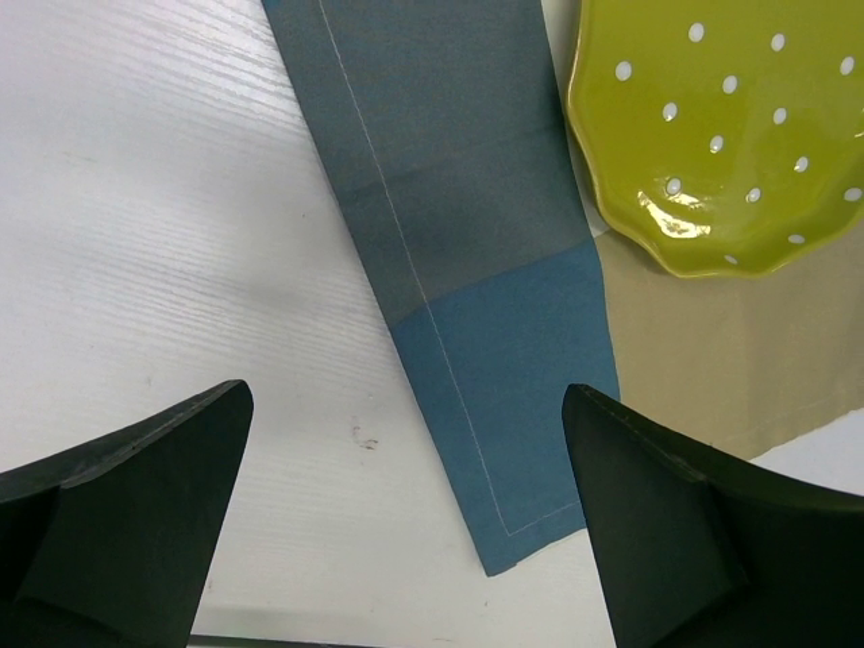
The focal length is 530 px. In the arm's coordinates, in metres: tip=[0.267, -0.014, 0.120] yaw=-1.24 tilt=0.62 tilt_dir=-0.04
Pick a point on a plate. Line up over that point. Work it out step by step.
Plate: at (716, 114)
Going straight down, the gripper lands at: (358, 302)
Gap right in the picture ≈ 0.168 m
Gap up in the picture ≈ 0.085 m
Picture right, in the arm's axes = (cos(yaw), sin(yaw)) = (cos(-1.24), sin(-1.24)) = (0.325, -0.946)
Picture up, in the arm's axes = (-sin(yaw), cos(yaw)) = (0.946, 0.325)
Move = gap right · picture right + gap up · picture up = 0.168 · (0.325, -0.946) + 0.085 · (0.946, 0.325) = (0.135, -0.131) m
New position = tip + move = (0.267, -0.014) + (0.135, -0.131) = (0.402, -0.145) m
Distance to move = √(0.135² + (-0.131)²) = 0.188 m
Lined up before the move (within 0.02 m)? 0.188 ≥ 0.02, so no
